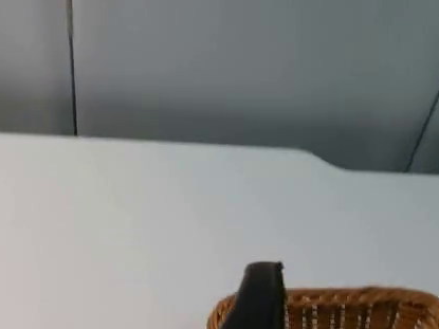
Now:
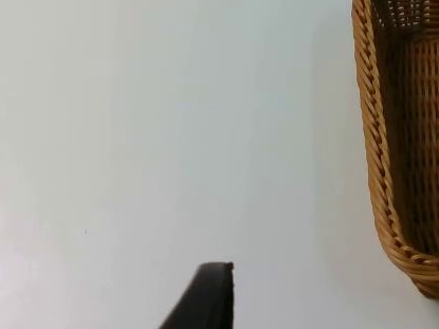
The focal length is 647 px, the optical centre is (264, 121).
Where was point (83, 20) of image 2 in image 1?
out of view
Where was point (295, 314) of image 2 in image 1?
out of view
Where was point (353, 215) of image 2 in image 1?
out of view
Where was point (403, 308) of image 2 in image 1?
out of view
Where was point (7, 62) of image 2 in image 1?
out of view
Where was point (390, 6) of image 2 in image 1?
out of view
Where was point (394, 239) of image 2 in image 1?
out of view
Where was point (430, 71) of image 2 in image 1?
out of view
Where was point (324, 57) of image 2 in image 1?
out of view
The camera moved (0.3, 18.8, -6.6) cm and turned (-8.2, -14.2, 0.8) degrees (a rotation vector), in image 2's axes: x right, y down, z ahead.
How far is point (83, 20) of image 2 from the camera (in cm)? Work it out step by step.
Match in image 1: out of view, so can't triangulate
Depth ~ 62.0 cm
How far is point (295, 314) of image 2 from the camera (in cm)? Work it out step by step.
Match in image 1: out of view, so can't triangulate
Depth ~ 42.1 cm
